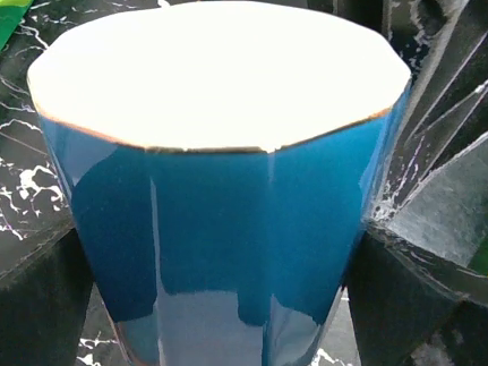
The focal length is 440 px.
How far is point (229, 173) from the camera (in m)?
0.076
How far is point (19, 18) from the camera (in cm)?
38.8
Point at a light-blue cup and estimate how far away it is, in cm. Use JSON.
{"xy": [220, 134], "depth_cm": 7.5}
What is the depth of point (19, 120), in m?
0.382
